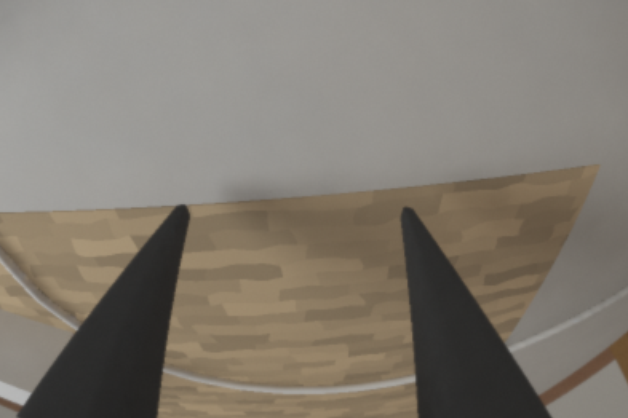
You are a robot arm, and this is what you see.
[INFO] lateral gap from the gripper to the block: Left 7 inches
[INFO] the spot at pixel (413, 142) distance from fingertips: 2 inches
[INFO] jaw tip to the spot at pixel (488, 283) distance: 5 inches
